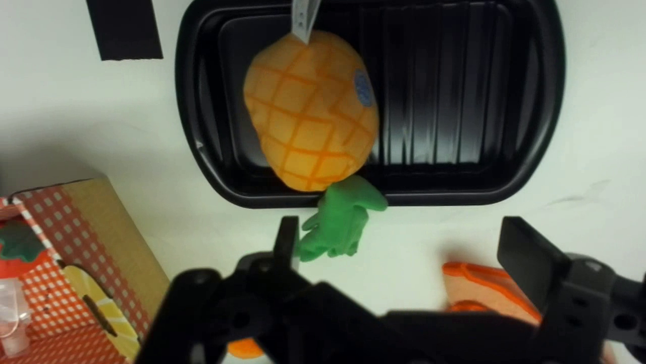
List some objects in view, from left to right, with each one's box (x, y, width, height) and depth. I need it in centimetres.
red checkered cardboard box: [0, 178, 169, 186]; 27.4 cm
black tape: [86, 0, 77, 60]; 27.8 cm
black tray: [176, 0, 389, 208]; 26.7 cm
pineapple plush toy: [244, 30, 143, 231]; 20.5 cm

